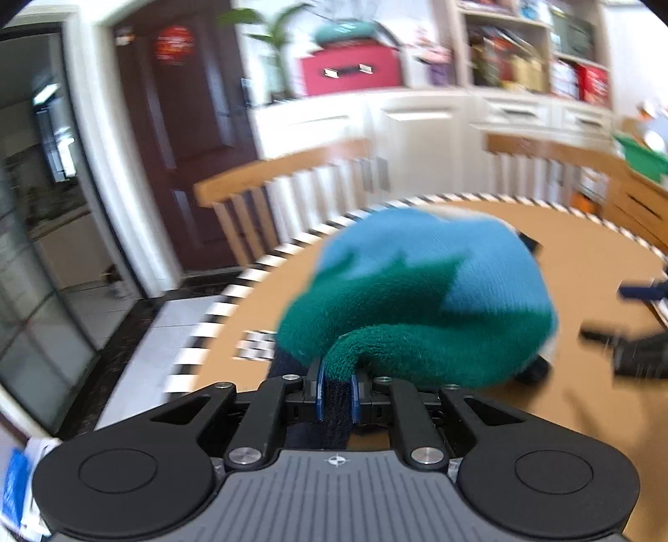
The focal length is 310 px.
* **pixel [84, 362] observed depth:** 139.5 centimetres.
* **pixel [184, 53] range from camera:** 122.9 centimetres.
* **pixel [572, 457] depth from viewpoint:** 4.8 centimetres.
